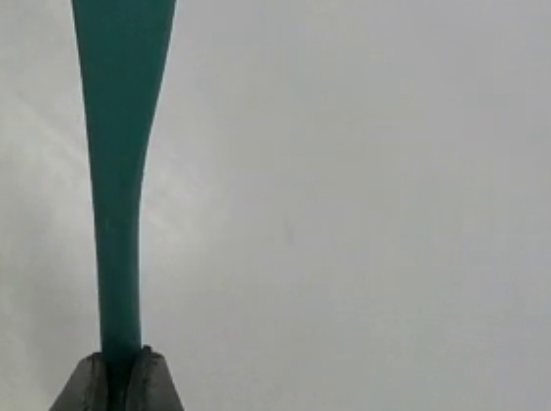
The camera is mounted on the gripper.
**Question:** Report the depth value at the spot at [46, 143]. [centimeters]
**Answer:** 20.5 centimeters

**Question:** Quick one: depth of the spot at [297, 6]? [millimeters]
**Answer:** 237 millimeters

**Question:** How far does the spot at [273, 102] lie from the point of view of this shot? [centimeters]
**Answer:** 23.9 centimeters

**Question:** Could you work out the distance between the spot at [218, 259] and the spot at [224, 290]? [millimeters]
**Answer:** 11 millimeters

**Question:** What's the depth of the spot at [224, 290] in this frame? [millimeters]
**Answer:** 243 millimeters

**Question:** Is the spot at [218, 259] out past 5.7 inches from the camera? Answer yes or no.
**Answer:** Yes

